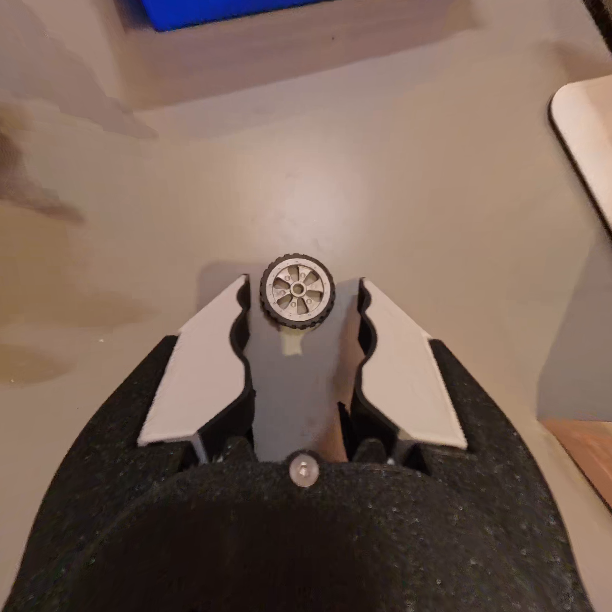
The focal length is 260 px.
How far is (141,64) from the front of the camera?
177 mm

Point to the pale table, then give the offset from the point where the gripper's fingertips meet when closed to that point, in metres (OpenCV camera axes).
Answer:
(397,205), offset (0.063, -0.055, 0.025)

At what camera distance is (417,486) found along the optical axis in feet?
0.16

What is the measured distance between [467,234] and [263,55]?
19.6cm

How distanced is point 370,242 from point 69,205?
0.19m

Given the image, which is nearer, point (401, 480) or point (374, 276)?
point (401, 480)

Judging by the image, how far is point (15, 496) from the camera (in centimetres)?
12.6

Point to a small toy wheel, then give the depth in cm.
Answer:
(297, 295), 15.3 cm

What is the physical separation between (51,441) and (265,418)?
0.11 metres

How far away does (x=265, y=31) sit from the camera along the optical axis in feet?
0.63

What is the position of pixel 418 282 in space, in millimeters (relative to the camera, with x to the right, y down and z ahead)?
(74, -16, 169)

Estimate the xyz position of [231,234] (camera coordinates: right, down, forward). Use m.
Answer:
(-0.047, -0.045, 0.162)

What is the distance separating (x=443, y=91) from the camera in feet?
0.65

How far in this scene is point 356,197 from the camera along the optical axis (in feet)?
0.58

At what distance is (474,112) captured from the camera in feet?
0.65

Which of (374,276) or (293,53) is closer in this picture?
(374,276)

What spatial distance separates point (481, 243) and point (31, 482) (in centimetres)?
29.4

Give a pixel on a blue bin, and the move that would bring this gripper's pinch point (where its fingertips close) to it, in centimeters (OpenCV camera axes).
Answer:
(212, 13), offset (-6.7, -19.3, 3.0)

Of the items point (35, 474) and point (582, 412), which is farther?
point (582, 412)

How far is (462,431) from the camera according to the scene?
0.206ft
